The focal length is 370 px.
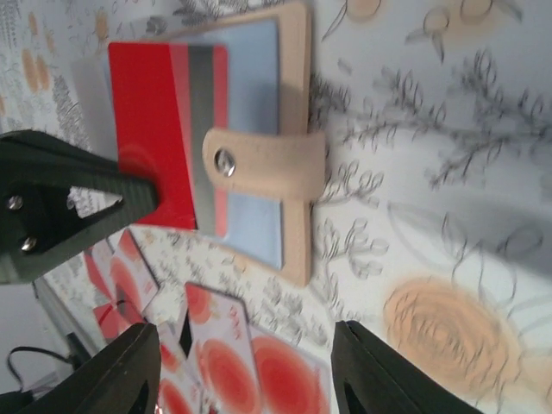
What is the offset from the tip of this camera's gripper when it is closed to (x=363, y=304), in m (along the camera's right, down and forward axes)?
(0.038, 0.001, 0.043)

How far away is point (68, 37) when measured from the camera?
25.6cm

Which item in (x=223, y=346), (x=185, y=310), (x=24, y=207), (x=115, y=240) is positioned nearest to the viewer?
(x=24, y=207)

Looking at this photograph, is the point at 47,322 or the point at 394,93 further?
the point at 47,322

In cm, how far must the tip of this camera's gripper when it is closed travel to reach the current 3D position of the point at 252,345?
10.8

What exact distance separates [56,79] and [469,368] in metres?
0.340

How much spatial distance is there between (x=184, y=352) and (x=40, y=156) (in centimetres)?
16.6

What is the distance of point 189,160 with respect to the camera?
16.3 cm

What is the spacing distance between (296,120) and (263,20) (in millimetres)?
38

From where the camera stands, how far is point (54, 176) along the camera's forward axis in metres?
0.157

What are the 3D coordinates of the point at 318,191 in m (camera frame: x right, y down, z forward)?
(0.015, -0.005, 0.132)

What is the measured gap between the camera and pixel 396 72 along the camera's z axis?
107 mm

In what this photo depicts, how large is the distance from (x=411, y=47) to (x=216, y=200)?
0.098 meters

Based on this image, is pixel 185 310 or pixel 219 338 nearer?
pixel 219 338

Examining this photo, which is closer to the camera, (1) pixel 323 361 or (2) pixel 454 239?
(2) pixel 454 239

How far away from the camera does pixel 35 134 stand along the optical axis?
0.180 meters

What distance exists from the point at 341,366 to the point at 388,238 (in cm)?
5.1

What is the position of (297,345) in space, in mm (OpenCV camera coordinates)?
(9, 64, 171)

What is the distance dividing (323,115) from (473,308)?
75 mm

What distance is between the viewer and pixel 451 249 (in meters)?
0.111

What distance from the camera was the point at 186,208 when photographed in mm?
172

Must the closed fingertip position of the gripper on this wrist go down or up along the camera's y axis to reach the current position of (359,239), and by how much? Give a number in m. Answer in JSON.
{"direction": "up", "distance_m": 0.024}

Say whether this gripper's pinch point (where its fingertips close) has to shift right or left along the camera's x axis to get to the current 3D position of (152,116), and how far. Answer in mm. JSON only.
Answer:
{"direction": "left", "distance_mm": 47}

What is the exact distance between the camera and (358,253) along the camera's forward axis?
5.25 inches

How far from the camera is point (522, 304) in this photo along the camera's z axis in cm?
10.2

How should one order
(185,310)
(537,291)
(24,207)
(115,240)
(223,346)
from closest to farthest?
(537,291) < (24,207) < (223,346) < (185,310) < (115,240)

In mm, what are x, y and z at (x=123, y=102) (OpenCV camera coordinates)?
(-66, -46, 156)
